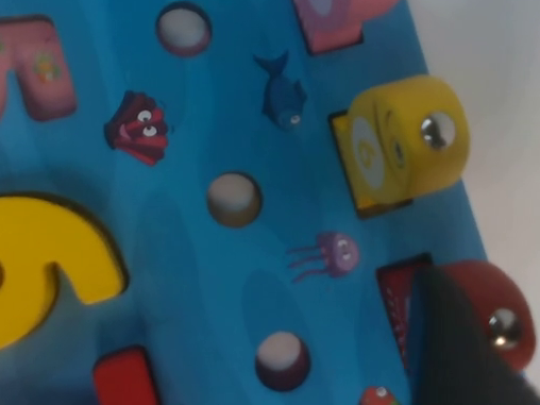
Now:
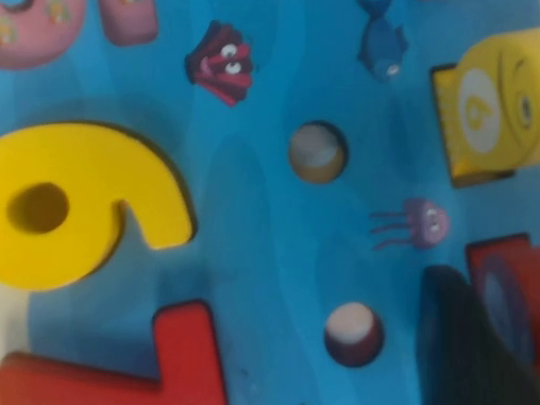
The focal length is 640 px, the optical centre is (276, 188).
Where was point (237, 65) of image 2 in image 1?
[153, 128]
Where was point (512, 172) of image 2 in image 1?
[410, 201]
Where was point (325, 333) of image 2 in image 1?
[257, 363]
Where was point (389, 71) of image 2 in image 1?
[292, 121]
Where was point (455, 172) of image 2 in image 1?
[359, 206]
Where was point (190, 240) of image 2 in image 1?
[123, 292]
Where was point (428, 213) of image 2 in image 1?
[340, 244]
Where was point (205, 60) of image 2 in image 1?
[123, 126]
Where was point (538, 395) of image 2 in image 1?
on the gripper
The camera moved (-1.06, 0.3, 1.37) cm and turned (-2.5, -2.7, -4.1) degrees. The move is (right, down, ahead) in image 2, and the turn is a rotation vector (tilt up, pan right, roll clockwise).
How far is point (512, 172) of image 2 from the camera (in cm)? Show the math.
Match in image 1: (410, 201)
Lens distortion: small
Without the rotation = (410, 201) rotated by (2.5, 2.7, 4.1) degrees = (441, 184)
Parallax in x = 441 - 512 = -71 px
Pixels from centre = 441 - 276 = 165 px
Depth = (focal length * move right - pixels from centre * move ahead) / parallax = (640 * (-1.06) - 165 * 1.37) / (-71) = (-678.4 - 226.05) / (-71) = -904.45 / (-71) = 12.7 cm
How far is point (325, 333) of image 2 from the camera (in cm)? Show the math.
Match in image 1: (257, 363)
Lens distortion: small
Without the rotation = (257, 363) rotated by (2.5, 2.7, 4.1) degrees = (276, 333)
Parallax in x = 276 - 325 = -49 px
Pixels from centre = 276 - 276 = 0 px
Depth = (focal length * move right - pixels from centre * move ahead) / parallax = (640 * (-1.06) - 0 * 1.37) / (-49) = (-678.4 - 0) / (-49) = -678.4 / (-49) = 13.8 cm
